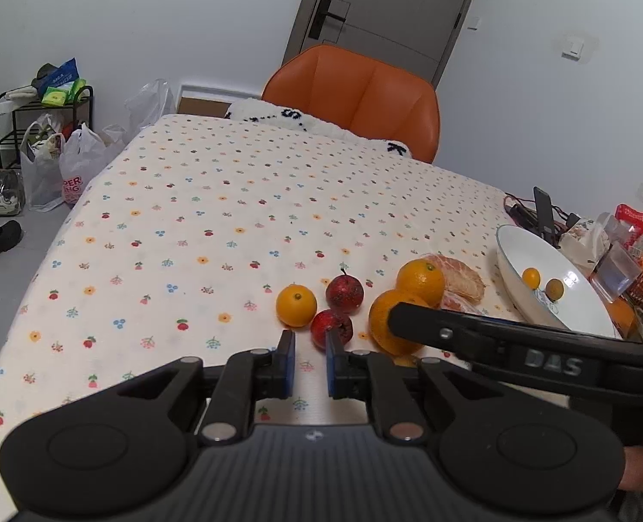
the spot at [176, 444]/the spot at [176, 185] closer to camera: spot at [176, 444]
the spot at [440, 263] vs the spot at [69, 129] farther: spot at [69, 129]
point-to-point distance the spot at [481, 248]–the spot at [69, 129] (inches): 69
